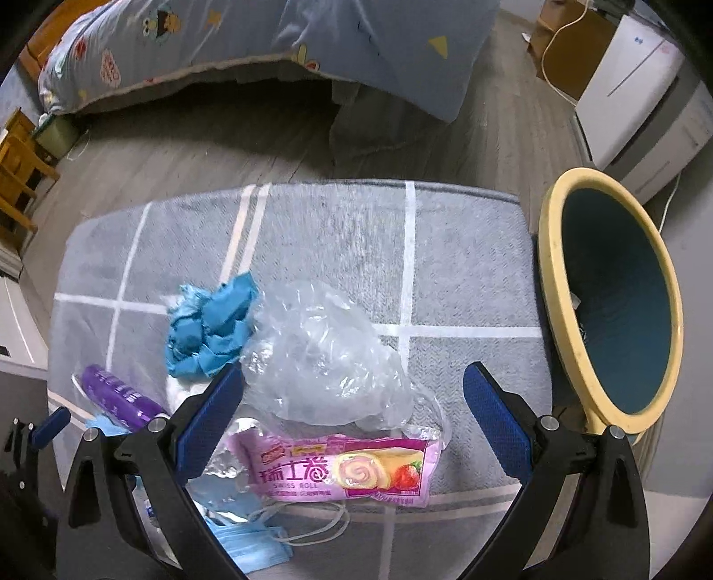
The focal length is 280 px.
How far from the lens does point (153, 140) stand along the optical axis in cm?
55.1

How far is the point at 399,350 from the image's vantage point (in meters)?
0.169

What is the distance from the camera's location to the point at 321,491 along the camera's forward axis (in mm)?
120

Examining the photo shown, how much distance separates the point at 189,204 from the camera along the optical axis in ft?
0.666

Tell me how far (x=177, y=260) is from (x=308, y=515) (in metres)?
0.215

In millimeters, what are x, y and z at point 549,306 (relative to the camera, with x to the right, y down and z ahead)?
(132, 9, 150)

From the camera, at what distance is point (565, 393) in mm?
149

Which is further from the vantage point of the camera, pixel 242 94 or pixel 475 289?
pixel 242 94

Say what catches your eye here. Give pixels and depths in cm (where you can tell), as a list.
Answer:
- white appliance (642,103)
- patterned blue quilt (267,40)
- yellow-rimmed bin (553,249): 15.0 cm
- clear plastic bag (325,352)
- pink Swiss roll wrapper (343,468): 12.5 cm

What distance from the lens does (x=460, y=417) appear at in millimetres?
154

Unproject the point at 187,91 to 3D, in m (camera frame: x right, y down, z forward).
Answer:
(-0.562, -0.684, 0.616)

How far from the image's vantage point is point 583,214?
222 mm

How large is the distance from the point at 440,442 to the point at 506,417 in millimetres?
81

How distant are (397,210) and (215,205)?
0.488ft

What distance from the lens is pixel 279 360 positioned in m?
0.130

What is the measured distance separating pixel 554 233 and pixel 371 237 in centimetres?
13.6

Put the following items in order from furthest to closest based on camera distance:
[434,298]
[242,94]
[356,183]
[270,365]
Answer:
[242,94] > [356,183] > [434,298] > [270,365]

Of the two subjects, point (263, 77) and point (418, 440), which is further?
point (263, 77)
